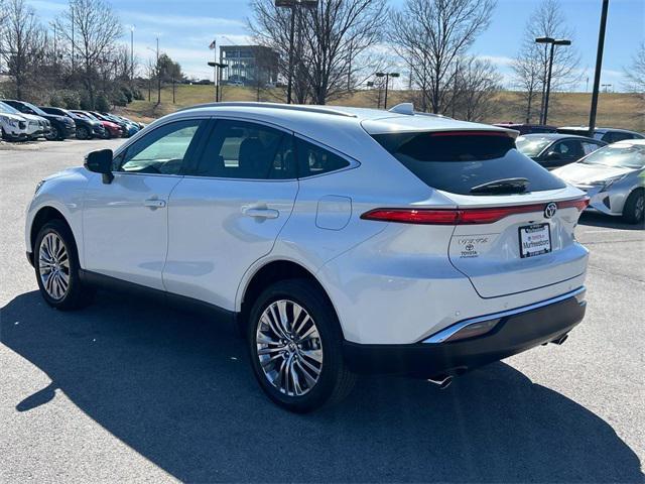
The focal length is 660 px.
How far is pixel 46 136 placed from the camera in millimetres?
31438

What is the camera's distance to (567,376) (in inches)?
181

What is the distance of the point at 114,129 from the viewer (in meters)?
38.6

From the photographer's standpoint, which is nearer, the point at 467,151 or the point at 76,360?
the point at 467,151

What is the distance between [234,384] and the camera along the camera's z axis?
427 cm

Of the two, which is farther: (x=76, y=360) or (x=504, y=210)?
(x=76, y=360)

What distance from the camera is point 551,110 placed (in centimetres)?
4925

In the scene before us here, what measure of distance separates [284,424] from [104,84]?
58.1 metres

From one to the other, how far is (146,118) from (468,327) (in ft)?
207

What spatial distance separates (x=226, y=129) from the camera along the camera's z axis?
4.50m

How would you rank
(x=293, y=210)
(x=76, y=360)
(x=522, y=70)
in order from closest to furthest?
1. (x=293, y=210)
2. (x=76, y=360)
3. (x=522, y=70)

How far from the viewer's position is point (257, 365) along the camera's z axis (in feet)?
13.4

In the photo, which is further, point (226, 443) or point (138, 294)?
point (138, 294)

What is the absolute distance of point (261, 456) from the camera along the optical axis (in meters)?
3.39

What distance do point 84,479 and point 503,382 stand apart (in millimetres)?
2726

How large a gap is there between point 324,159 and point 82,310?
300 centimetres

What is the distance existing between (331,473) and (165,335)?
2351 mm

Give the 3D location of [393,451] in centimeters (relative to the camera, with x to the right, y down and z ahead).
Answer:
(38, 111, 349)

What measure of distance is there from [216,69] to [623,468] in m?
54.3

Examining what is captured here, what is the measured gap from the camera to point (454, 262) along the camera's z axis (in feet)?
11.0

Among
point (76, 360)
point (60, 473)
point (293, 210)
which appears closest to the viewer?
point (60, 473)

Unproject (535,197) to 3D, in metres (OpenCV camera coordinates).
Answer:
(1.20, -0.25, 3.69)

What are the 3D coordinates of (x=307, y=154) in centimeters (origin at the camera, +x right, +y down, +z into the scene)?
(-9, -52, 391)
